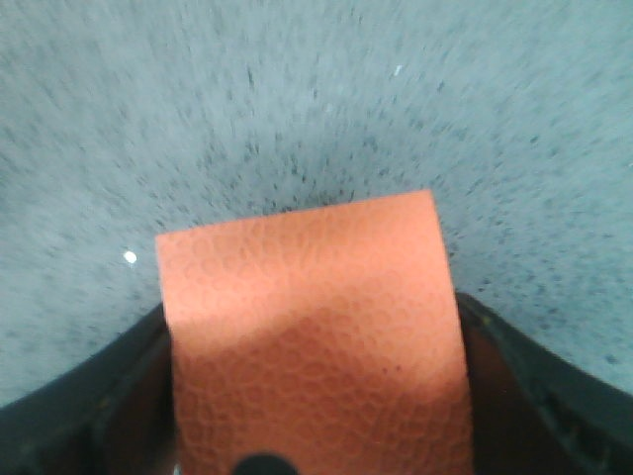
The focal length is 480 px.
measured depth of the surface at 527,236: 20.0 cm
3D dist the surface at 368,262 to the surface at 527,236: 12.5 cm
measured depth of the surface at 576,339: 19.0 cm
depth reading for the surface at 210,346: 9.5 cm
camera-nearest of the surface at 368,262 and the surface at 591,33: the surface at 368,262
the surface at 334,417 camera range: 9.3 cm
camera-to-surface at 292,344 distance: 9.5 cm
range the surface at 576,339 to the surface at 334,417: 13.8 cm
